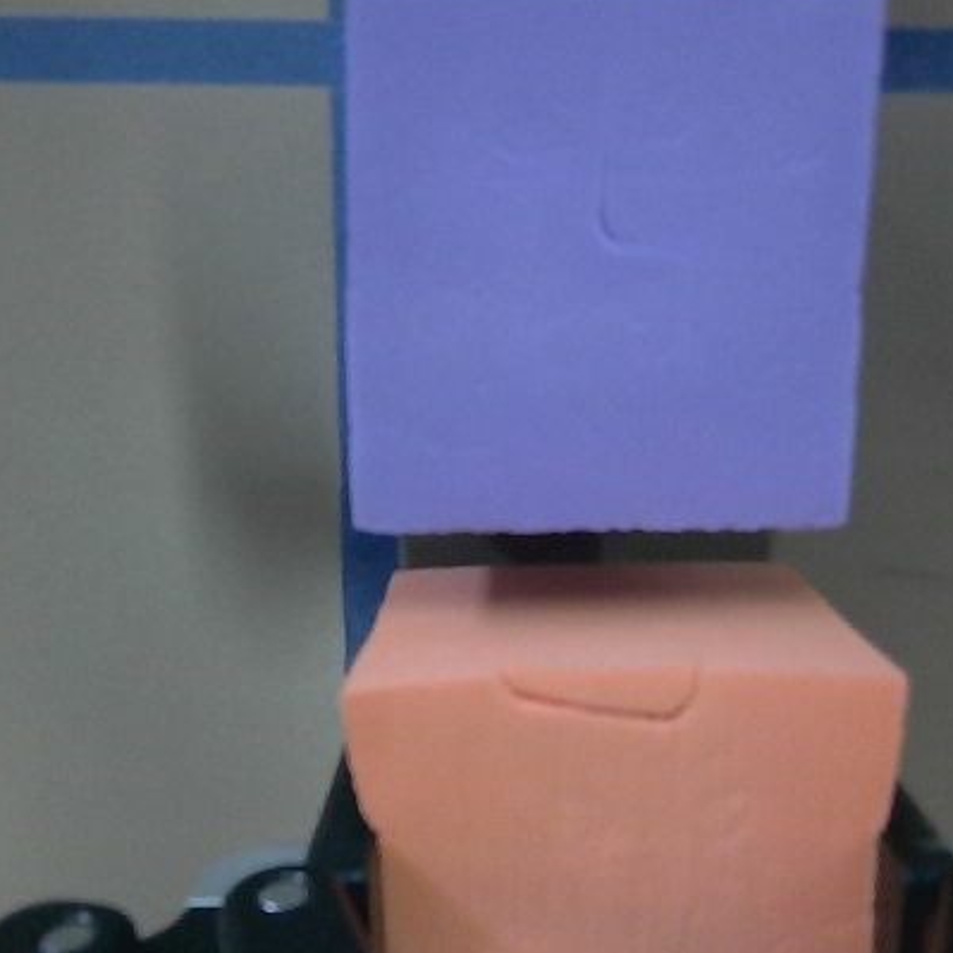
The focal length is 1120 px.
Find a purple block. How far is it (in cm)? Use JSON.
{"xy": [607, 197], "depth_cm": 12.6}
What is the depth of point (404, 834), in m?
0.125
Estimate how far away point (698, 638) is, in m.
0.132
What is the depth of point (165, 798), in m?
0.205
